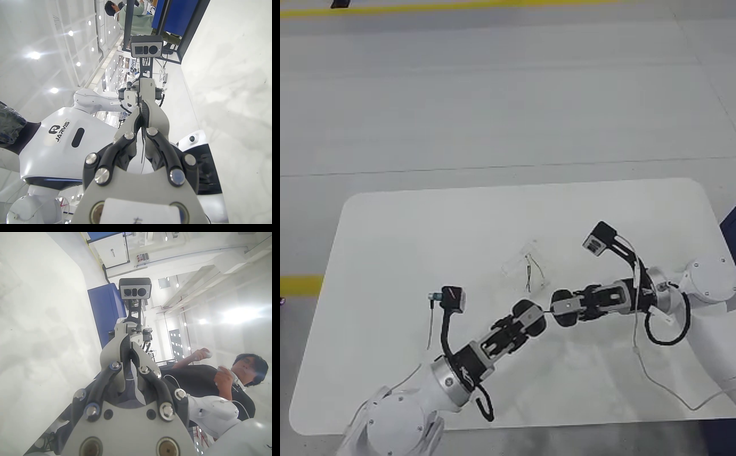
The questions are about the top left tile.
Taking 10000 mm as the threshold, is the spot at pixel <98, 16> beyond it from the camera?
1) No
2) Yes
1
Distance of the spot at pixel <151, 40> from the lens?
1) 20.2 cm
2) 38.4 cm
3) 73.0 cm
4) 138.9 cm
1
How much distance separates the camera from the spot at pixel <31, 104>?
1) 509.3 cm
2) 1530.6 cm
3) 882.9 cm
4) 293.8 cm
4
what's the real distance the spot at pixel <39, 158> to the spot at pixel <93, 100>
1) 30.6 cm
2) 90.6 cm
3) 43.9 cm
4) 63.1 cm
1
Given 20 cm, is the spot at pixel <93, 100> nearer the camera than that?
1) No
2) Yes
1
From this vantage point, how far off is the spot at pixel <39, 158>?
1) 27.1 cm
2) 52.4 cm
1
